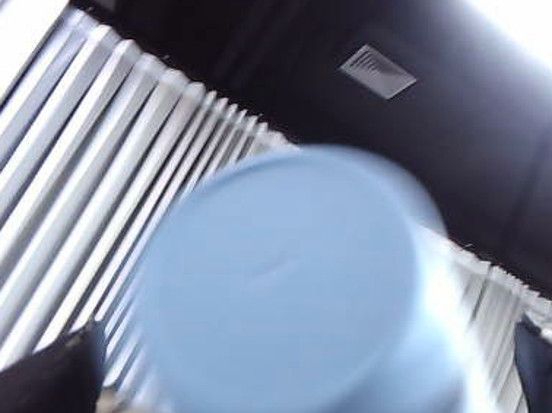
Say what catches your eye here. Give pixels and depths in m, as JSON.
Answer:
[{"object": "blurred blue cup", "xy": [270, 292], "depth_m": 0.120}]

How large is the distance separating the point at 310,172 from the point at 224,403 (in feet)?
0.150

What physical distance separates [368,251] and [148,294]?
0.042 m

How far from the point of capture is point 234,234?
0.416 feet

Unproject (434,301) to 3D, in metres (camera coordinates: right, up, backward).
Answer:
(0.029, -0.017, -0.119)

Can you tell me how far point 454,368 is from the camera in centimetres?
12.4

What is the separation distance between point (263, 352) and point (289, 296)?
0.035ft

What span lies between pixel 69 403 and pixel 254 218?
0.150 ft

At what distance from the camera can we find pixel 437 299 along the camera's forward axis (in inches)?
4.71

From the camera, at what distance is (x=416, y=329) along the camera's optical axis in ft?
0.375

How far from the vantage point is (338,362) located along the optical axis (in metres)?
0.113

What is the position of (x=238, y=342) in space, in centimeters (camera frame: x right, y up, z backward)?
(-0.7, -2.4, -11.8)

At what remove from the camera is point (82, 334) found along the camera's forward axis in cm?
12.2

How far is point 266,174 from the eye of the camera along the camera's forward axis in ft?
0.431

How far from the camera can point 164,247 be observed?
0.424 ft
